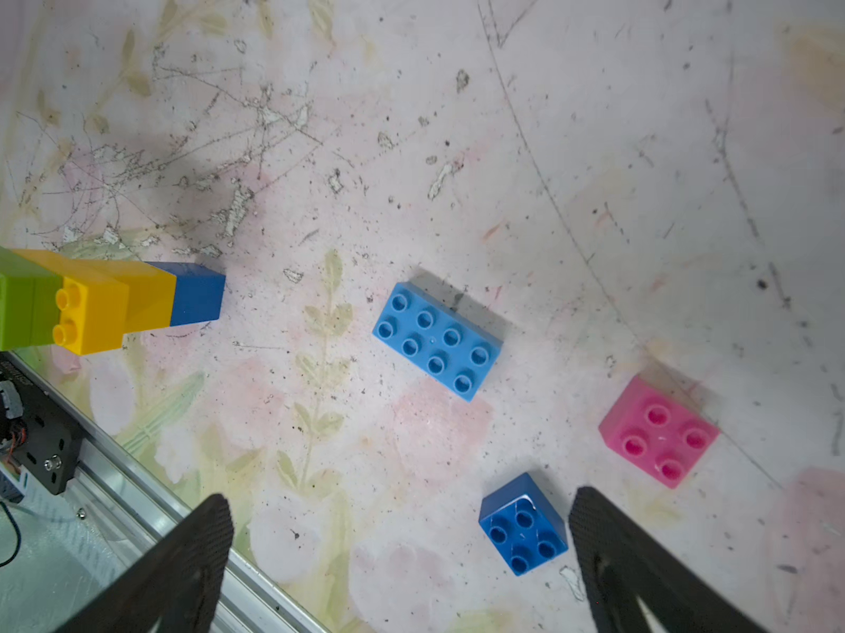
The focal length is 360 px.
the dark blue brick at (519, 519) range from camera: 17.7 cm
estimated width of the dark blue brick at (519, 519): 3.5 cm
